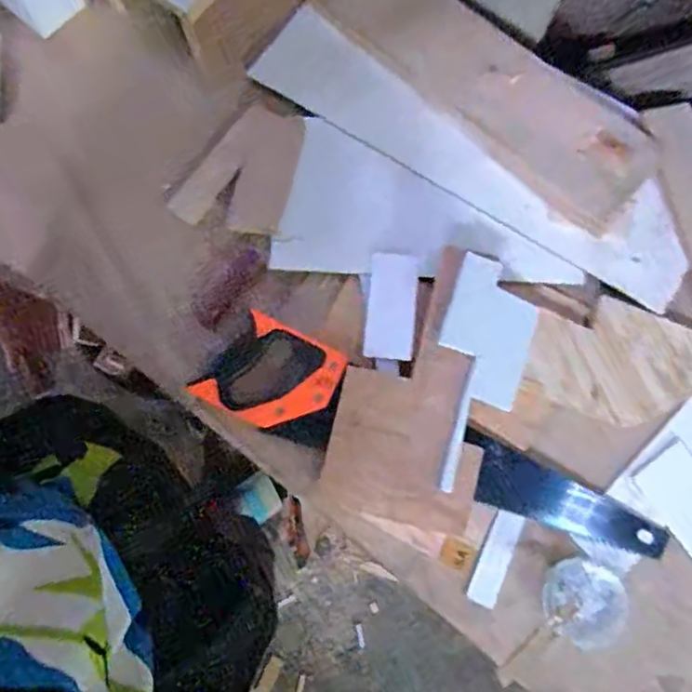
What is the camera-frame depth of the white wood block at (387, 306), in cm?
67.3
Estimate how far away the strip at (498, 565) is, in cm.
63.1
